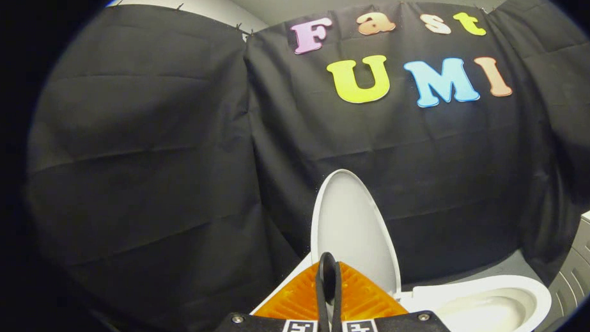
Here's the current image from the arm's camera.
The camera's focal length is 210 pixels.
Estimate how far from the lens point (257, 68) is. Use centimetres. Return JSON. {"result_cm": 111.9}
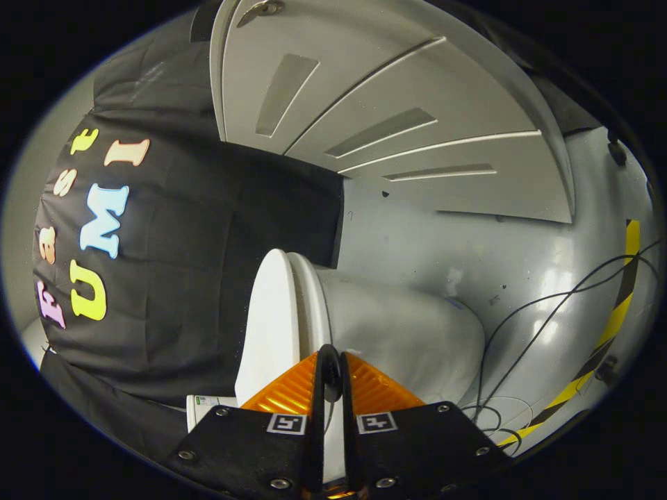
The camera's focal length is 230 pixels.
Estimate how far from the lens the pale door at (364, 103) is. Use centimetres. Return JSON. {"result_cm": 17.8}
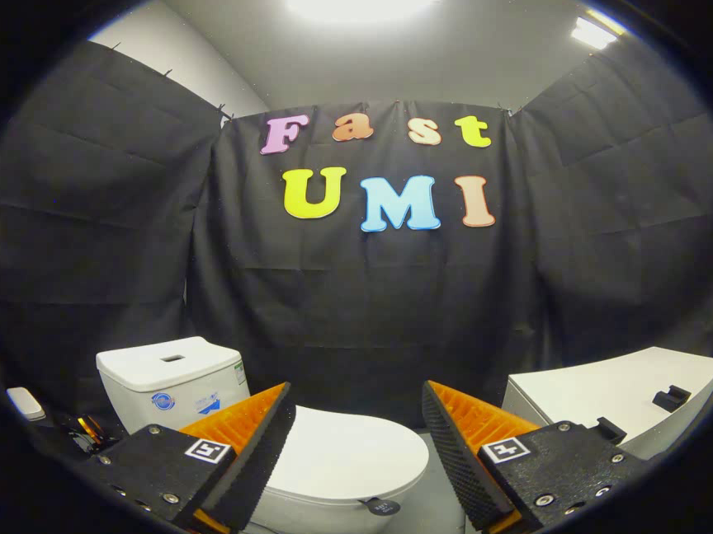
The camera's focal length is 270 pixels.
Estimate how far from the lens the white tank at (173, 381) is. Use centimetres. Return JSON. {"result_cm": 42.1}
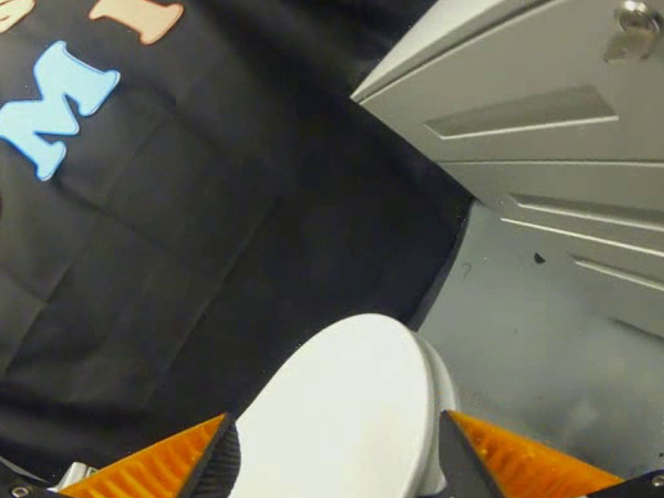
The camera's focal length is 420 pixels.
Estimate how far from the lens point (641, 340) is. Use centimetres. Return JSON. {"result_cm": 58.8}
